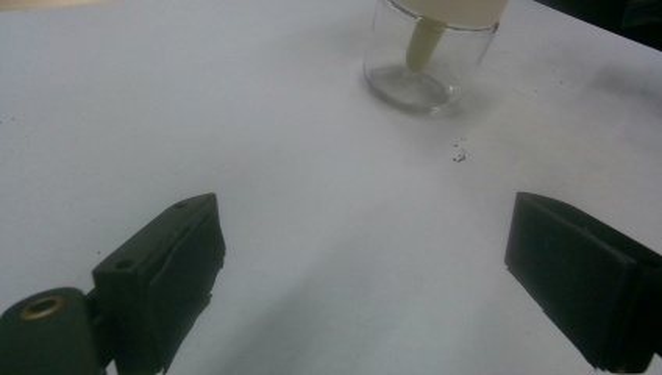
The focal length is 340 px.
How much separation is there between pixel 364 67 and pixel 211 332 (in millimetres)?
219

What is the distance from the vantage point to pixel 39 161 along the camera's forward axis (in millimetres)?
176

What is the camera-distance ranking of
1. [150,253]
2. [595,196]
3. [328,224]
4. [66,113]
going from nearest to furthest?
[150,253] → [328,224] → [66,113] → [595,196]

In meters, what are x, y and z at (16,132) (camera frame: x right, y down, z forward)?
(-0.174, -0.031, 0.187)

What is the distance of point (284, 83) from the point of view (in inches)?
10.19

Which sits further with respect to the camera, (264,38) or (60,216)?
(264,38)

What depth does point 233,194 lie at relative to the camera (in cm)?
18.2

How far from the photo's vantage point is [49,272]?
0.14 meters

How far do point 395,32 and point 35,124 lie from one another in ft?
0.73

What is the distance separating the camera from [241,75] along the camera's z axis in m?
0.26

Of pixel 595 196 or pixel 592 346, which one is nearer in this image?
pixel 592 346

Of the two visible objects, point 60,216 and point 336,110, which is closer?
point 60,216

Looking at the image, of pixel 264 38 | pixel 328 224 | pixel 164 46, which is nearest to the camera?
pixel 328 224

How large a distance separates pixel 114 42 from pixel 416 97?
23.4cm

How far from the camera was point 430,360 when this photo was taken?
142 mm

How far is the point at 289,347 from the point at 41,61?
0.25 metres

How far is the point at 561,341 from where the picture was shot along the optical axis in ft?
0.51

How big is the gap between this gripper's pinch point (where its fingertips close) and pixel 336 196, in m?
0.08

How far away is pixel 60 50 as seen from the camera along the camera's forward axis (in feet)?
0.79

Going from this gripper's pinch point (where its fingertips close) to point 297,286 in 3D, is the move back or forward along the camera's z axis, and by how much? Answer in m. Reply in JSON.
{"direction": "forward", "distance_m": 0.040}

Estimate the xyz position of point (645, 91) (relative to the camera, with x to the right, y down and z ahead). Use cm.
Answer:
(33.5, -10.3, 35.9)

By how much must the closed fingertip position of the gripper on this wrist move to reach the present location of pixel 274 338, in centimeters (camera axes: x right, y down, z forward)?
(-3.3, 5.4, 2.4)

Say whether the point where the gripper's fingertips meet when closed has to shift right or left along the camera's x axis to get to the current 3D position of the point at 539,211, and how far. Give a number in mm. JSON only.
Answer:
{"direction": "right", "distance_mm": 41}

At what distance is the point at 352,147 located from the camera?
0.22 metres

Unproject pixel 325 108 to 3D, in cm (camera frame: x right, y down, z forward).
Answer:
(-0.4, -5.7, 24.6)

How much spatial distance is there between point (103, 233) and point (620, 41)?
620 mm

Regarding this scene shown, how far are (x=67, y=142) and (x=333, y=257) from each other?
16.0 centimetres
